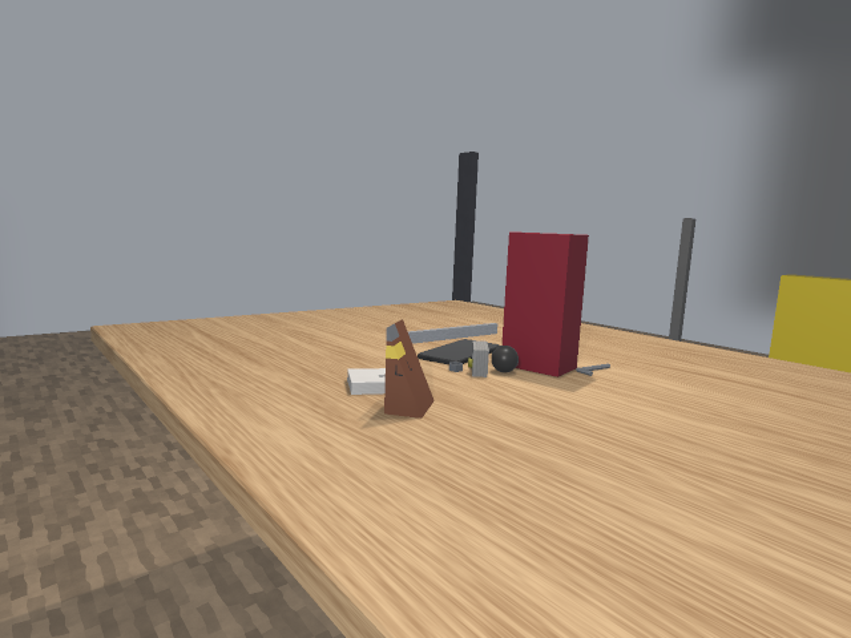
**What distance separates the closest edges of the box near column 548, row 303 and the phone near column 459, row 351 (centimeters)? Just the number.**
5

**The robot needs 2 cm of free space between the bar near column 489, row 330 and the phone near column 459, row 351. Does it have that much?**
Yep.

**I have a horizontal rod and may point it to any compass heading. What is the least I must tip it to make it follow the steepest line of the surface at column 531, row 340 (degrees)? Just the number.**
90

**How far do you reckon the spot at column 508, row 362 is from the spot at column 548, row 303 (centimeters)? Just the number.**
10

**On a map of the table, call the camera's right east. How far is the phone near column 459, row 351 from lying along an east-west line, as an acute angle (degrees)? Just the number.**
57

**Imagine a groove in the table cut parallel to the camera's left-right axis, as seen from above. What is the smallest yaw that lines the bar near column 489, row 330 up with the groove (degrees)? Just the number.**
37

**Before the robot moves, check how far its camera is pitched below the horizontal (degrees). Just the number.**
10

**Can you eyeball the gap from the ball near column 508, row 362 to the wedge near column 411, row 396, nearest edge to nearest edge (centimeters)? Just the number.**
16

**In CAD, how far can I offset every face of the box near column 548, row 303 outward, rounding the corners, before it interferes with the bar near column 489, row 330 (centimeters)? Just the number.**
17

